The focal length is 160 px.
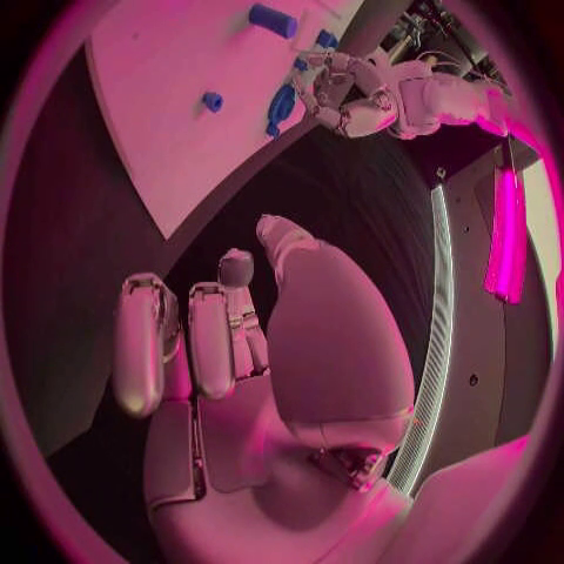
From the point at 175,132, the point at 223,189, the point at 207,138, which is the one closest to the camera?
the point at 175,132

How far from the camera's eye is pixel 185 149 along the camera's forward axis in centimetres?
12.1

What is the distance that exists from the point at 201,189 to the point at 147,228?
0.09 m

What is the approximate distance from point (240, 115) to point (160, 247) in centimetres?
18.2

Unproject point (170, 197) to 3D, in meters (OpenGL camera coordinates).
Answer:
(-0.123, 0.077, -0.147)

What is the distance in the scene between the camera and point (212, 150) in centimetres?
16.1

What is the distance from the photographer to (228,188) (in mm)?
276

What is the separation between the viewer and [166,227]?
0.558 feet

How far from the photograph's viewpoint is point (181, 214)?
187 millimetres

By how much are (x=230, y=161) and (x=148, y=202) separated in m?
0.14

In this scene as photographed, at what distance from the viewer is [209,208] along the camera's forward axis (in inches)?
10.27

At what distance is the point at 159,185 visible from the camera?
0.12 meters

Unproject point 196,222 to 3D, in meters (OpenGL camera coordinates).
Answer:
(-0.144, 0.083, -0.250)

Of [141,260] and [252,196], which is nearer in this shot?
[141,260]

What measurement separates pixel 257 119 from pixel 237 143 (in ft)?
0.15

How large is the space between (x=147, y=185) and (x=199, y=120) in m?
0.07

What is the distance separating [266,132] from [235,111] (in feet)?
0.38

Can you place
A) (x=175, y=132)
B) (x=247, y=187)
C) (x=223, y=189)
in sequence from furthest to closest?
(x=247, y=187)
(x=223, y=189)
(x=175, y=132)

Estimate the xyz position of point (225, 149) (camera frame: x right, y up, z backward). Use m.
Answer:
(-0.073, 0.145, -0.182)

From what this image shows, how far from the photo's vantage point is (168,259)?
227mm

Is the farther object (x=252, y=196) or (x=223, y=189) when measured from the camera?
(x=252, y=196)

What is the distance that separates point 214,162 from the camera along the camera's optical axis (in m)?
0.18
